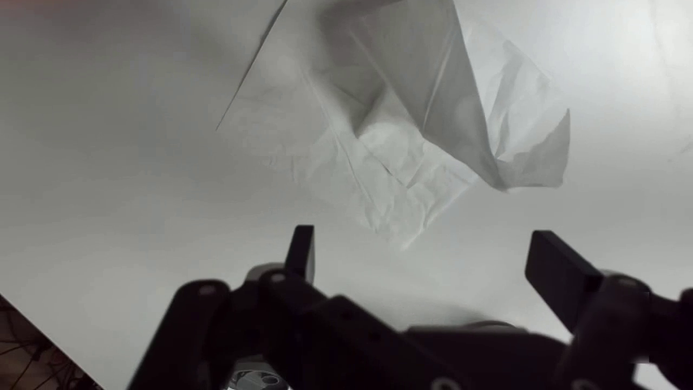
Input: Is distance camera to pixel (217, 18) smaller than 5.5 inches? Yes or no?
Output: No
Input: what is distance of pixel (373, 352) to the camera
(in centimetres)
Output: 8.0 centimetres
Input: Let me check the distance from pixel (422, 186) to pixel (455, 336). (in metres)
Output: 0.286 metres
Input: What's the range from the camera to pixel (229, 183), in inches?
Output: 15.3 inches
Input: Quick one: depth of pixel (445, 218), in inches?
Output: 15.4 inches
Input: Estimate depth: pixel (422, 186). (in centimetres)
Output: 37.4 centimetres
